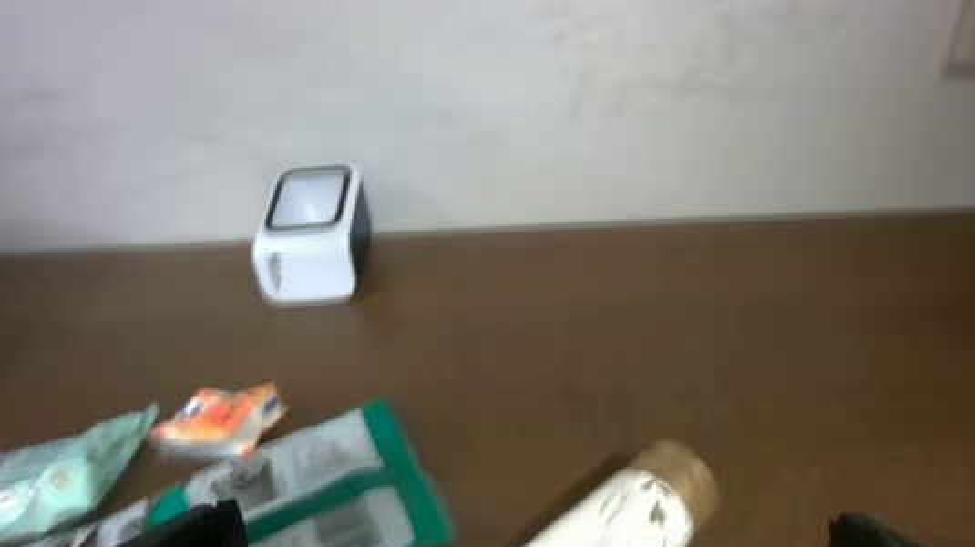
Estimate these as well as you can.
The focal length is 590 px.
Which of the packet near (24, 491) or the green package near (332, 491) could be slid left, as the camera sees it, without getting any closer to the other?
the packet
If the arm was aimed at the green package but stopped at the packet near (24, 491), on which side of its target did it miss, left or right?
left
